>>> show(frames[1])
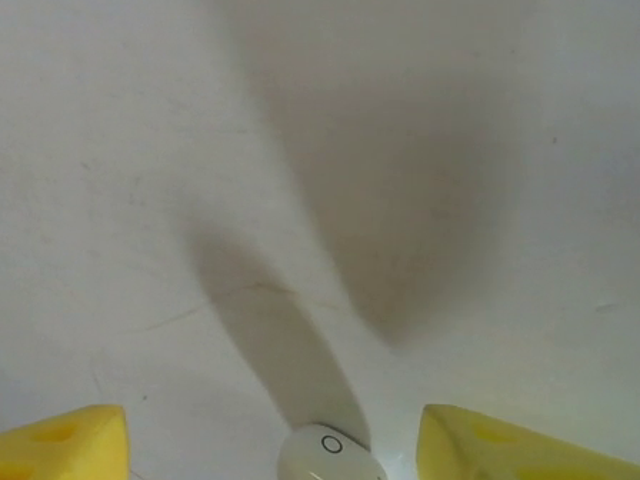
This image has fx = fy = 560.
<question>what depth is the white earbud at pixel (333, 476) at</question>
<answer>107mm.</answer>
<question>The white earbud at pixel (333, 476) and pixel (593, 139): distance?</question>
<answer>73mm.</answer>
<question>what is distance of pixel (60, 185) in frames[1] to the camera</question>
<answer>114mm.</answer>
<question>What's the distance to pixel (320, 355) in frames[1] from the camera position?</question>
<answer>105mm.</answer>
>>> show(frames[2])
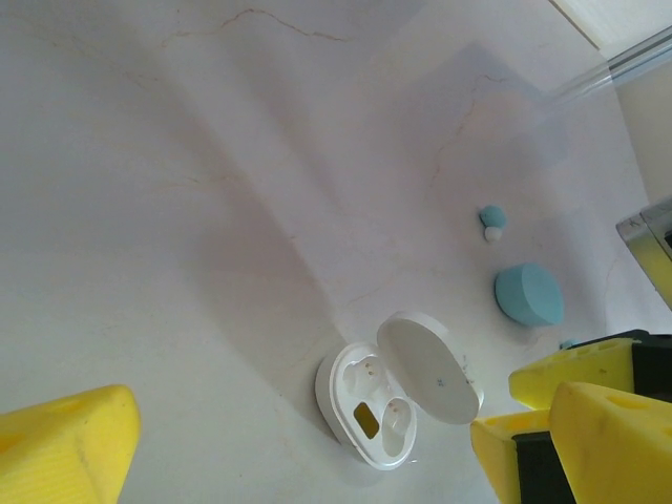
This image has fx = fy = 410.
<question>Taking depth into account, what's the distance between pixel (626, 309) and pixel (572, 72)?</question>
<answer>336mm.</answer>
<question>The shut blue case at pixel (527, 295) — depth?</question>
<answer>283mm.</answer>
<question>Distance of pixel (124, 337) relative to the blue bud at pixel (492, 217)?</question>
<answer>259mm.</answer>
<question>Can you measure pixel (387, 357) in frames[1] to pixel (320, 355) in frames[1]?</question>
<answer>13mm.</answer>
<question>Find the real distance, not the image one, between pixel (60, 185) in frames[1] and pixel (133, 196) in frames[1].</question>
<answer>20mm.</answer>
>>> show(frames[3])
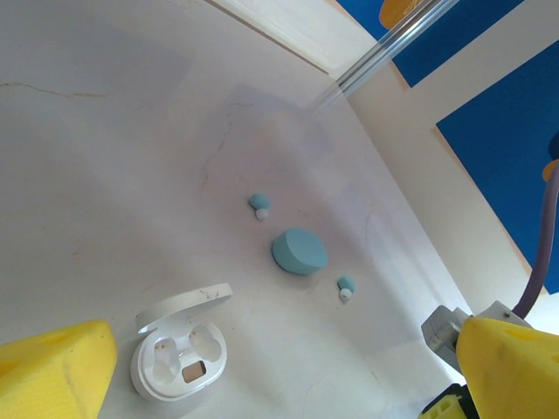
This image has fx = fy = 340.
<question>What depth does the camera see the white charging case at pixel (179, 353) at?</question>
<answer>196mm.</answer>
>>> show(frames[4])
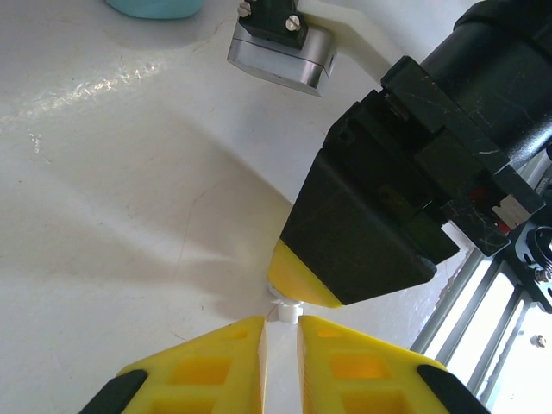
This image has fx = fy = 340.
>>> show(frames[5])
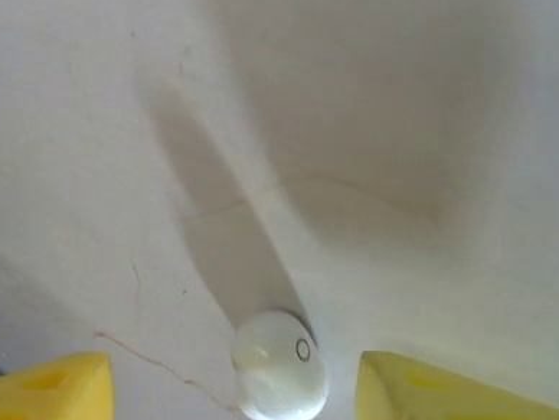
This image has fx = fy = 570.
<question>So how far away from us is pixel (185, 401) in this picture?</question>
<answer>152mm.</answer>
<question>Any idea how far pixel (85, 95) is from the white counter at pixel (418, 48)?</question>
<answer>73mm.</answer>
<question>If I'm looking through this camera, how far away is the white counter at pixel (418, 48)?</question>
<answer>75mm.</answer>
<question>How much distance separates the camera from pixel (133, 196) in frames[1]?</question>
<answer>108mm.</answer>
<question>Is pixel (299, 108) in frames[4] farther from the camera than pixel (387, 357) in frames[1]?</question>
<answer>Yes.</answer>
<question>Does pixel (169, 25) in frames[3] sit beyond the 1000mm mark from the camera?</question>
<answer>No.</answer>
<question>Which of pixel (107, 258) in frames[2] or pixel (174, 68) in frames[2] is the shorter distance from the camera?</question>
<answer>Pixel (107, 258) in frames[2].</answer>
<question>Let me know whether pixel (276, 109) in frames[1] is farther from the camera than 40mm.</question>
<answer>Yes.</answer>
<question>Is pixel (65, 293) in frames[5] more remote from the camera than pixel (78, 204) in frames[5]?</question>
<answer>Yes.</answer>
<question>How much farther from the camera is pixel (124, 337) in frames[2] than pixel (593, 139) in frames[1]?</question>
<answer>72mm.</answer>
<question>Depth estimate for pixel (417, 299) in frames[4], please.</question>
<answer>218mm.</answer>
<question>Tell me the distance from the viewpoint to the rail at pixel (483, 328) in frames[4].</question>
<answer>239mm.</answer>
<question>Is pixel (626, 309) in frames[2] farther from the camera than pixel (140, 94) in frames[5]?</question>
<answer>Yes.</answer>
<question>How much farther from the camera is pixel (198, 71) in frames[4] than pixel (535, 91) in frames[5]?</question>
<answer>121mm.</answer>
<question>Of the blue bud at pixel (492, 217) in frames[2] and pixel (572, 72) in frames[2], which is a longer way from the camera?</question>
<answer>Pixel (572, 72) in frames[2].</answer>
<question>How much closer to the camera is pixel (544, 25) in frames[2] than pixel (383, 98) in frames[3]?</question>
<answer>314mm.</answer>
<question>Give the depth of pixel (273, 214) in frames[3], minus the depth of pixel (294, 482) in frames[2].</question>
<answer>199mm.</answer>
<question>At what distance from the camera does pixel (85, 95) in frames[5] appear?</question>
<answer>117mm.</answer>
